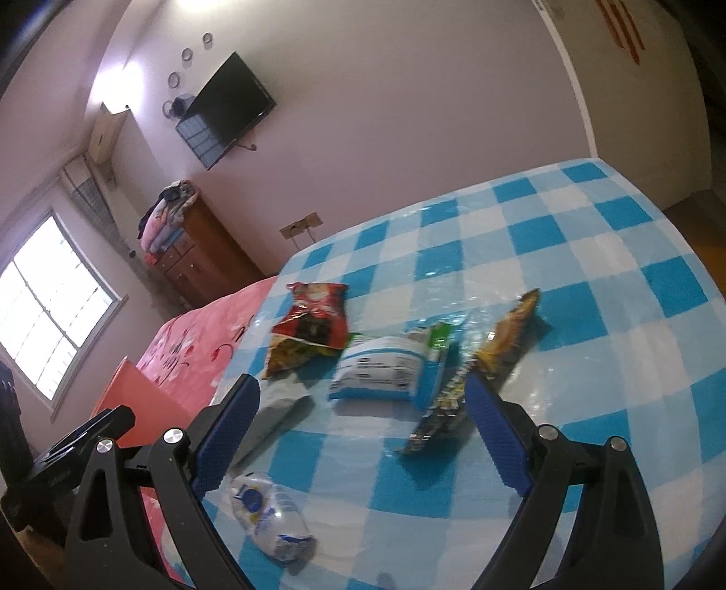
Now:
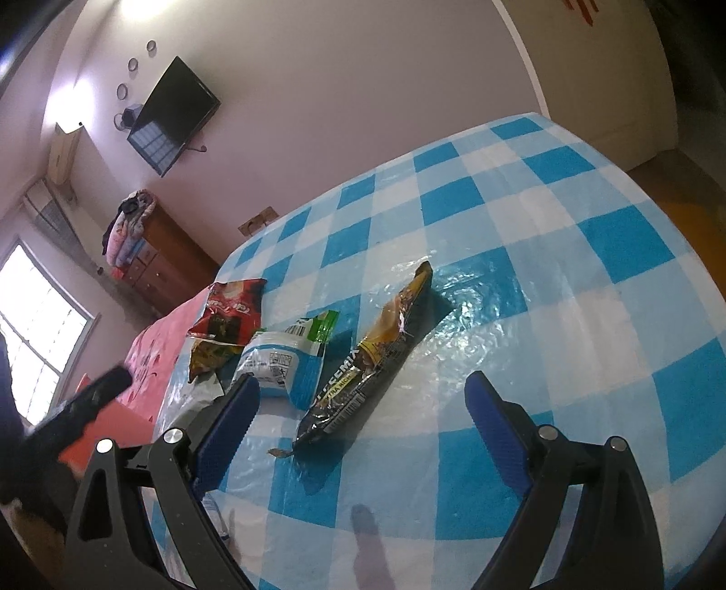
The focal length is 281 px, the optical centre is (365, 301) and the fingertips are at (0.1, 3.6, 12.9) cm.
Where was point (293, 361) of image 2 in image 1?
[418, 365]
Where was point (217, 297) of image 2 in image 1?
[304, 297]
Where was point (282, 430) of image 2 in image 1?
[389, 431]
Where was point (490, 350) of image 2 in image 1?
[580, 364]
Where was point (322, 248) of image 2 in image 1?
[412, 262]
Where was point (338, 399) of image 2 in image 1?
[462, 401]
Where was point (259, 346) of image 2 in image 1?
[380, 350]
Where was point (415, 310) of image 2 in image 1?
[525, 328]
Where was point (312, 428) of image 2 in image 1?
[438, 427]
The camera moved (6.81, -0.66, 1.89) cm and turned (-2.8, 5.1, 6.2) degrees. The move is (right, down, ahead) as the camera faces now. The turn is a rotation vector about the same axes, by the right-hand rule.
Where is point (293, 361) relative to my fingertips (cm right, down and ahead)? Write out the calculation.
In image 1: (418, 365)
Lens distortion: small
Corrected for the turn = (418, 365) rotated by (2.8, -5.1, -6.2) degrees = (398, 345)
Shift in x = 398 - 293 = 105 px
Pixels from centre = 398 - 365 = 33 px
Depth = (focal length * move right - pixels from centre * move ahead) / shift = (281 * 6.81 - 33 * 1.89) / 105 = (1913.61 - 62.37) / 105 = 1851.24 / 105 = 17.6 cm
Right of the camera: about -4.7 cm
Down from the camera: about 3.9 cm
Offset = (right, down, depth) - fingertips = (-4.7, 3.9, 17.6) - (0.1, 3.6, 12.9) = (-4.8, 0.3, 4.7) cm
Is that point where the fingertips would close? no
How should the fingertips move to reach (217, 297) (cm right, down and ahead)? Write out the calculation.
In image 1: (304, 297)
Lens distortion: too large to triangulate
Depth by eye: about 28.4 cm
Right of the camera: about -16.6 cm
Down from the camera: about -0.4 cm
Offset = (right, down, depth) - fingertips = (-16.6, -0.4, 28.4) - (0.1, 3.6, 12.9) = (-16.7, -4.0, 15.5) cm
Is that point where the fingertips would close? no
